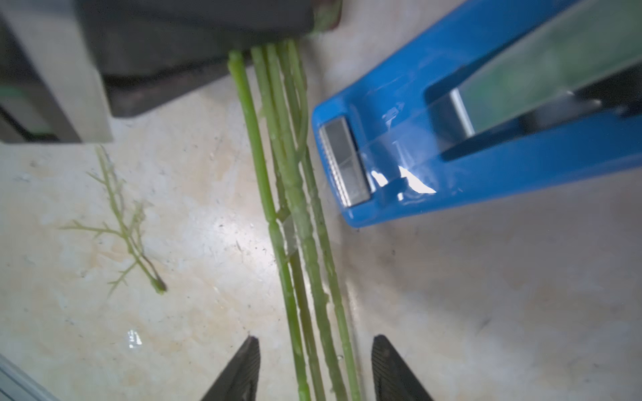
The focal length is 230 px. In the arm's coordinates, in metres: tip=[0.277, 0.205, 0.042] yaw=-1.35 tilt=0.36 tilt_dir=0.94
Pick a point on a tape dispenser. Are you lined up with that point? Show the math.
Tape dispenser: at (486, 181)
Where the gripper would land: (331, 296)
Error right in the picture ≈ 0.052 m
Error up in the picture ≈ 0.063 m
Picture right, in the arm's axes = (cos(yaw), sin(yaw)) = (cos(-1.35), sin(-1.35)) = (0.219, -0.976)
Picture up, in the arm's axes = (-sin(yaw), cos(yaw)) = (0.976, 0.219)
Move = error right × picture right + error up × picture up = 0.052 × (0.219, -0.976) + 0.063 × (0.976, 0.219) = (0.073, -0.037) m
New position = tip + move = (0.277, 0.205) + (0.073, -0.037) = (0.350, 0.168) m
Length of the move = √(0.073² + (-0.037)²) = 0.082 m
Lined up (within 0.02 m)? 0.082 ≥ 0.02, so no
